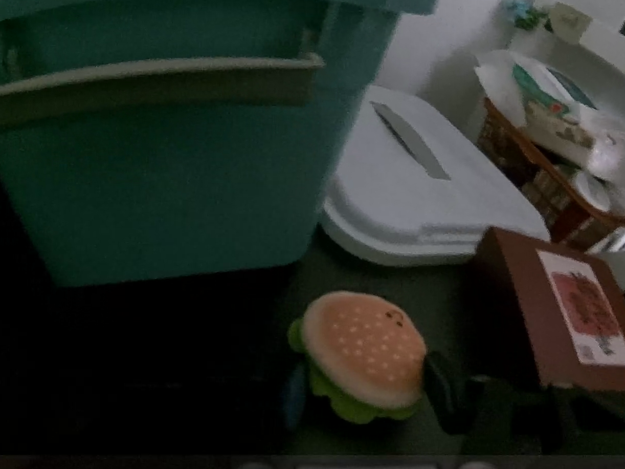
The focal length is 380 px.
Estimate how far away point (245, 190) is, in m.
0.143
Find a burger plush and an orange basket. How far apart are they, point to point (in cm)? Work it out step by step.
Burger plush: pixel (363, 348), depth ~ 13.0 cm
Orange basket: pixel (576, 226), depth ~ 32.6 cm
Gap across the image ~ 21.5 cm
Depth gap = 32.6 - 13.0 = 19.6 cm
Total distance = sqrt(gap across the image**2 + depth gap**2) = sqrt(21.5**2 + 19.6**2) = 29.1 cm
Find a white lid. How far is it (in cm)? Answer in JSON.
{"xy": [391, 214], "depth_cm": 22.2}
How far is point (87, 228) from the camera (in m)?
0.122
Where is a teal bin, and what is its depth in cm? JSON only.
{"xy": [166, 101], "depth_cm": 6.9}
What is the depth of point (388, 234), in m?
0.214
